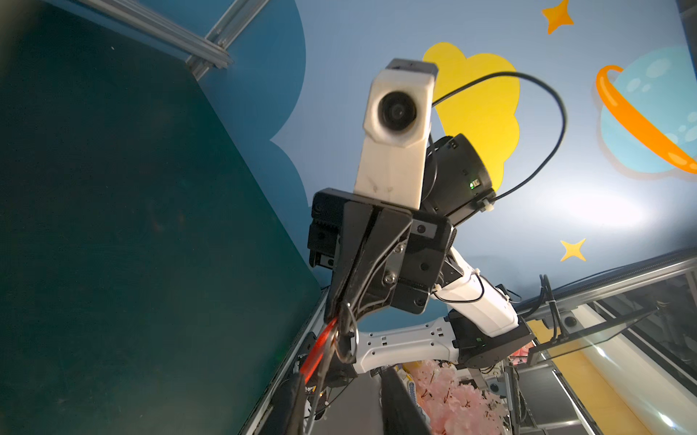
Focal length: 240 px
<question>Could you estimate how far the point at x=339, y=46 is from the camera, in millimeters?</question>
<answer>around 598 millimeters</answer>
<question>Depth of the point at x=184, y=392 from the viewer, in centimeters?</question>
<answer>around 34.4 centimeters</answer>
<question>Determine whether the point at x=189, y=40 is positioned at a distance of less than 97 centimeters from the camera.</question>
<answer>yes</answer>
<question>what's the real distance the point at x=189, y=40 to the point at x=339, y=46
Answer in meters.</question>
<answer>around 0.339 meters</answer>
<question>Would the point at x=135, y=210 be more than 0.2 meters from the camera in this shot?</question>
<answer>yes</answer>
